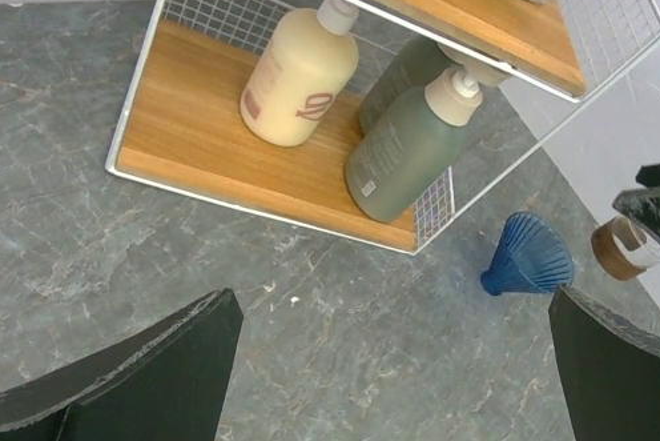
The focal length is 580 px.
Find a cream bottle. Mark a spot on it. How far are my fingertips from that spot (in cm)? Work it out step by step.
Where the fingertips would meet: pixel (393, 302), depth ≈ 14.9 cm
Cream bottle: pixel (310, 56), depth ≈ 48.1 cm
Ahead = object depth − fingertip depth = 48.1 − 14.9 = 33.2 cm
Right of the fingertips ≈ -7.3 cm
Down from the fingertips ≈ -16.4 cm
Straight-line distance = √(ahead² + right² + down²) = √(33.2² + (-7.3)² + (-16.4)²) = 37.7 cm
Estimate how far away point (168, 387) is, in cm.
10.3
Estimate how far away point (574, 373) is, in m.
0.130
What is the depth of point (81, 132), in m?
0.477
